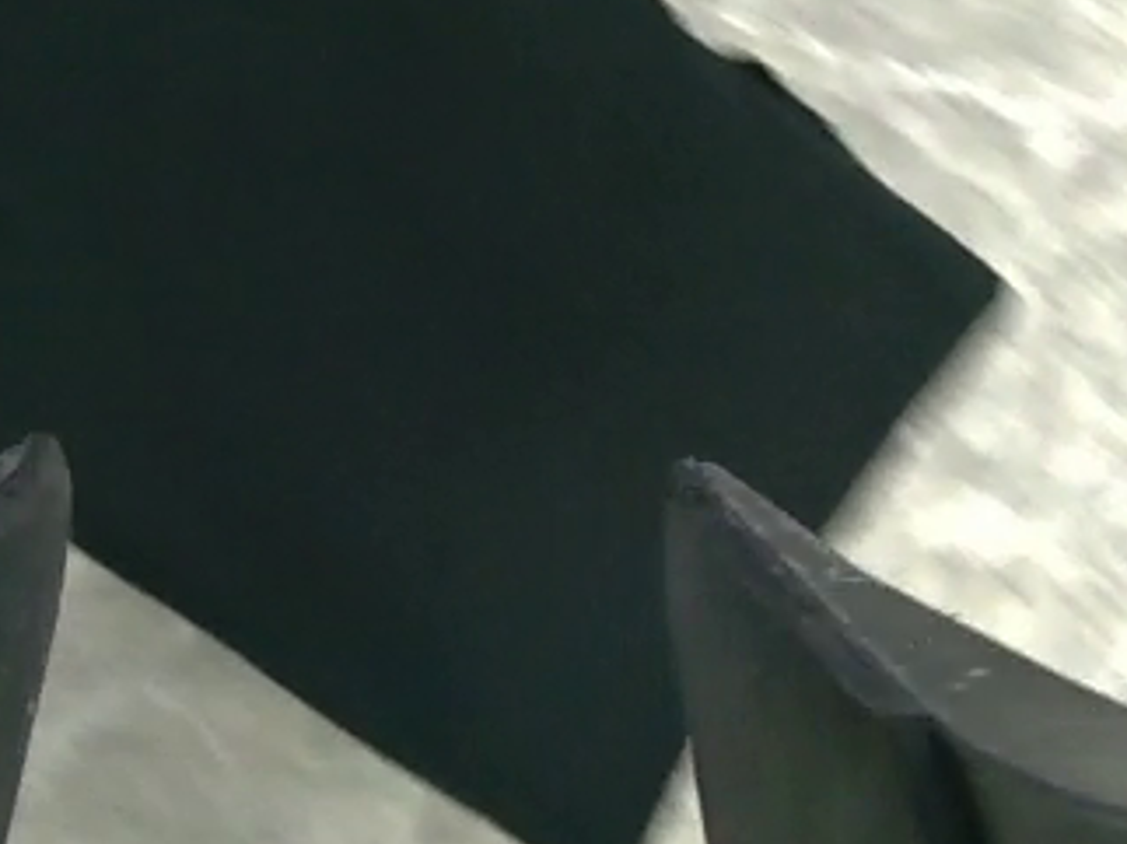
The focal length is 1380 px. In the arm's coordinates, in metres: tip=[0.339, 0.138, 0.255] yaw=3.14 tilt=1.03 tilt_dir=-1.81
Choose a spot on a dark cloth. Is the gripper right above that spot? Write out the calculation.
Dark cloth: at (288, 173)
Going straight down, the gripper lands at: (86, 473)
Error right in the picture ≈ 0.052 m
Error up in the picture ≈ 0.085 m
Picture right, in the arm's axes = (cos(yaw), sin(yaw)) = (cos(3.14), sin(3.14)) = (-1.000, 0.002)
Picture up, in the arm's axes = (-sin(yaw), cos(yaw)) = (-0.002, -1.000)
Move = error right * picture right + error up * picture up = 0.052 * (-1.000, 0.002) + 0.085 * (-0.002, -1.000) = (-0.052, -0.085) m
Target = tip + move = (0.339, 0.138) + (-0.052, -0.085) = (0.287, 0.053) m
Length of the move = sqrt((-0.052)^2 + (-0.085)^2) = 0.100 m
Lined up (within 0.02 m)? 0.100 >= 0.02, so no
